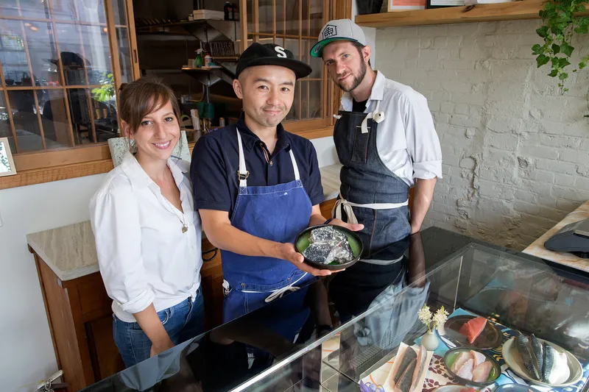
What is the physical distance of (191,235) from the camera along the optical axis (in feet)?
4.31

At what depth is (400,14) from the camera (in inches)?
112

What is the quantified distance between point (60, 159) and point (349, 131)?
142 centimetres

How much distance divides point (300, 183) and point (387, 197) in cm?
53

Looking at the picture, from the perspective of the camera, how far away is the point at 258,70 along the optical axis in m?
1.22

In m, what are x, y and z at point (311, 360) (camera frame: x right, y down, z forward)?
(0.04, 0.39, 0.95)

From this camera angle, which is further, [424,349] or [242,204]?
[242,204]

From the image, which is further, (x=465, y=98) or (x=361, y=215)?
(x=465, y=98)

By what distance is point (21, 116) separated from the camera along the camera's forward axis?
1.88 m

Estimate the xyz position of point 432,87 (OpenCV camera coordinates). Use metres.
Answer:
(1.05, -0.82, 3.02)

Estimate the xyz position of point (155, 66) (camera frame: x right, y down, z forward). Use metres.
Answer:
(-1.92, -1.80, 5.50)

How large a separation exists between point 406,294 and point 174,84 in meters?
5.19

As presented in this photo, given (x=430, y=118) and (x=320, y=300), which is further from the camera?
(x=430, y=118)

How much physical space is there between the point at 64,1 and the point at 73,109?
20.1 inches

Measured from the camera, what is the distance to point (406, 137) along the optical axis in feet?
5.51

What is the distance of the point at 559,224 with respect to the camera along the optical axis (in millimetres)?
1864

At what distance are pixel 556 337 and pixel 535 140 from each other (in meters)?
1.87

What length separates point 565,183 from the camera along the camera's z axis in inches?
98.7

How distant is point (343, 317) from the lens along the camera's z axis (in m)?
1.04

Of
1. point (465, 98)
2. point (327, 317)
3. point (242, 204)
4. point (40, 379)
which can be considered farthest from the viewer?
point (465, 98)

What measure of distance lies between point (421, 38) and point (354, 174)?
5.84 ft

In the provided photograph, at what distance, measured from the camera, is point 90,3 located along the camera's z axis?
1.98 m

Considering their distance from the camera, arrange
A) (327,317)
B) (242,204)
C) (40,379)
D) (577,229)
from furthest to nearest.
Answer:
(40,379), (577,229), (242,204), (327,317)
